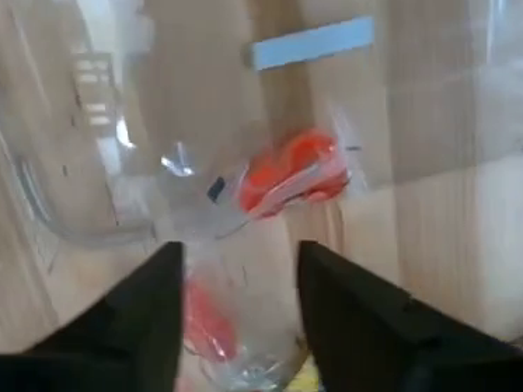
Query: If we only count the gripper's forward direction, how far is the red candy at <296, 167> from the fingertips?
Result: Approx. 2.8 inches.
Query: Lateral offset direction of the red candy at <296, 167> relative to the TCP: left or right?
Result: Right.
